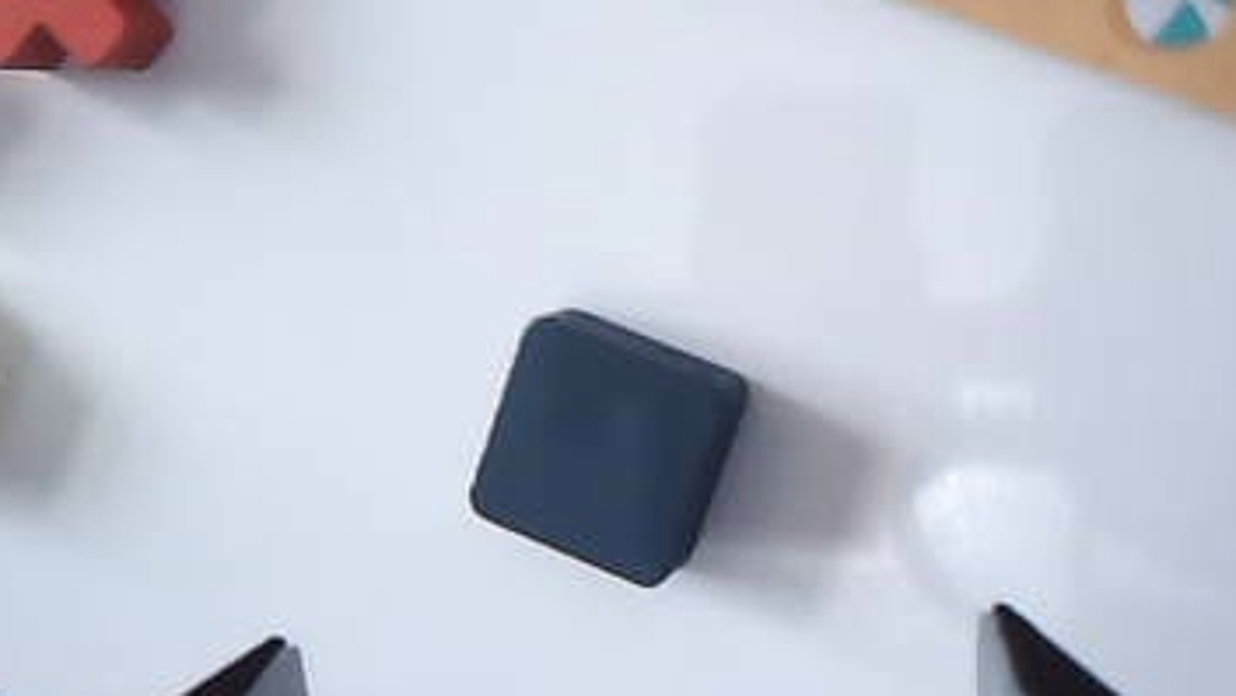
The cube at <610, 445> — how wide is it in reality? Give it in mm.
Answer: 34 mm
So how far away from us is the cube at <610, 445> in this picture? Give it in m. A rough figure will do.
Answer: 0.22 m
